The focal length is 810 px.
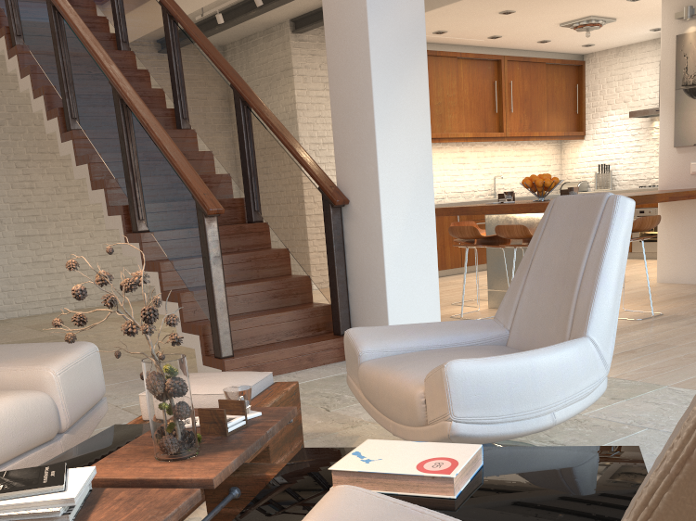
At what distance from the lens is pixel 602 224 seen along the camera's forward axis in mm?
2961

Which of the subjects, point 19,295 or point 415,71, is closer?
point 415,71

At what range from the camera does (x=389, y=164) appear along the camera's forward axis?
5142mm

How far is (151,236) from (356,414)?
2.36 metres

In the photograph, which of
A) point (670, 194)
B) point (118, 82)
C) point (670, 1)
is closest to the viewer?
point (118, 82)

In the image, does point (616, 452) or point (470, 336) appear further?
point (470, 336)

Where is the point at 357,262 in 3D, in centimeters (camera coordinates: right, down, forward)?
(6, 2, 536)

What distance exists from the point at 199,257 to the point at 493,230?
3085 millimetres

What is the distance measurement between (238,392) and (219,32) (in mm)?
8384

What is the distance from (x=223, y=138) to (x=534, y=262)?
148 inches

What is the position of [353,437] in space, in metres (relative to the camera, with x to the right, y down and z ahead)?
(0.02, 0.79, 3.58)

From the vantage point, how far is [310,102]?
9.93 meters

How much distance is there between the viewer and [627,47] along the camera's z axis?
1155 cm

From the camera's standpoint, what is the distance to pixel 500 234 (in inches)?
254

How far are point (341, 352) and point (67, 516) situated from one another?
3.67 metres

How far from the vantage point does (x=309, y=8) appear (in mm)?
9321

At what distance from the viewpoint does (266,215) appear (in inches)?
240

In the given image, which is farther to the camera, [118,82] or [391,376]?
[118,82]

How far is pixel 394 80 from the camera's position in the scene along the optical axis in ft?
16.9

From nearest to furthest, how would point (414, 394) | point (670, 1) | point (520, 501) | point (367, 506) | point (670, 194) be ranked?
point (367, 506), point (520, 501), point (414, 394), point (670, 194), point (670, 1)

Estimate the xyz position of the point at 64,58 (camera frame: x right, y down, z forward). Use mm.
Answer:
(-2068, -1439, 6405)

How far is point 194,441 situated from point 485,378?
0.91m

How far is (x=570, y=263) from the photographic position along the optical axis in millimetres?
3060
